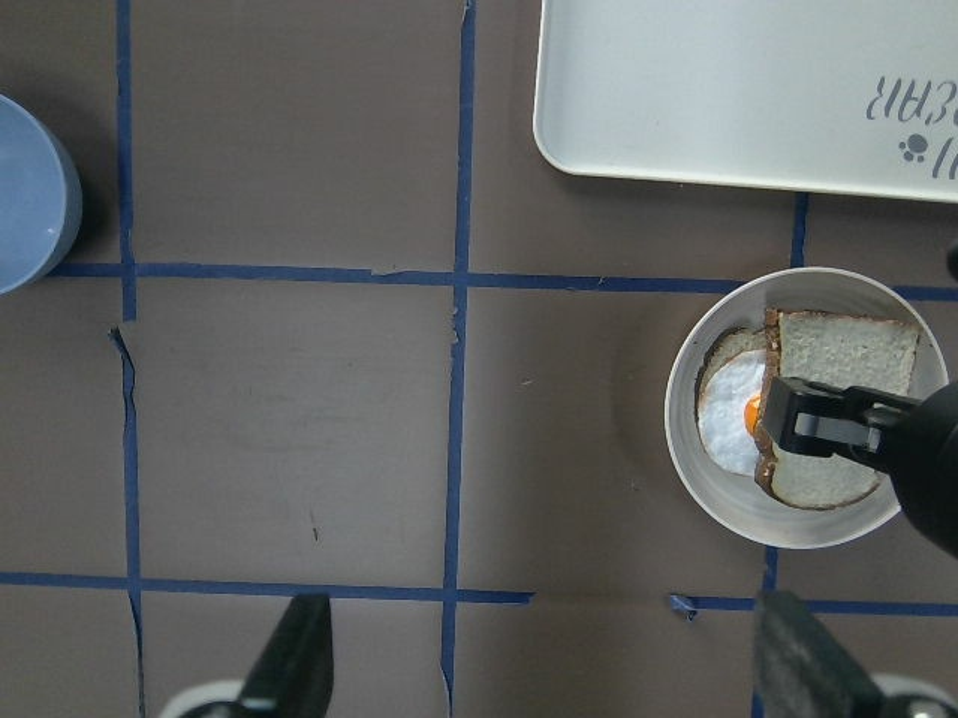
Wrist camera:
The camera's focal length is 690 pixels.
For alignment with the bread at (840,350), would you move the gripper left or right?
right
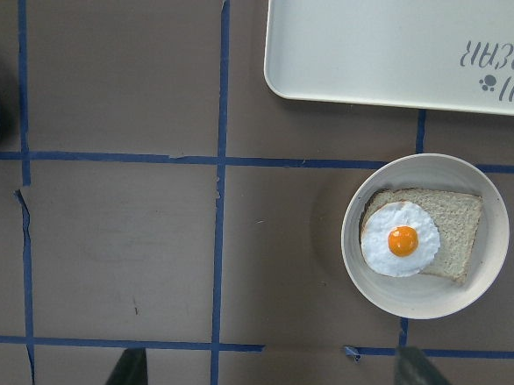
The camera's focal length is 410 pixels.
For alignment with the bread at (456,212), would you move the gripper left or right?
right
